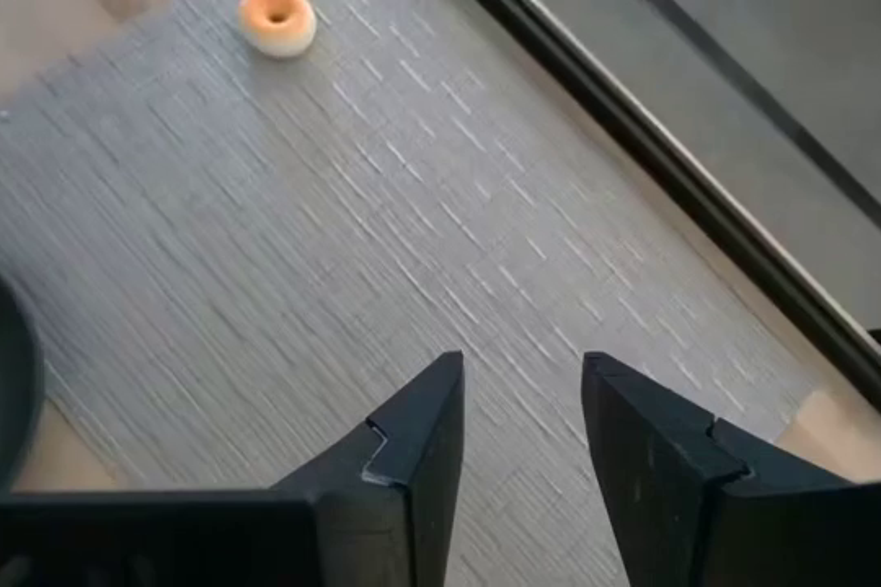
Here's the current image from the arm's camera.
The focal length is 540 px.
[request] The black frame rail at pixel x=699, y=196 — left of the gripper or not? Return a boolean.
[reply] False
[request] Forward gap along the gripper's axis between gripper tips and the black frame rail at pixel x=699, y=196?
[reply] Roughly 28.0 cm
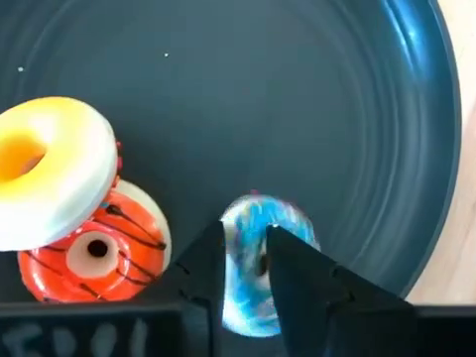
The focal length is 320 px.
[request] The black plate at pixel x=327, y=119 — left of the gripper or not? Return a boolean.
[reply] False
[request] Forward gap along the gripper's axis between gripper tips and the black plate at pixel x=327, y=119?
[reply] Roughly 7.3 cm
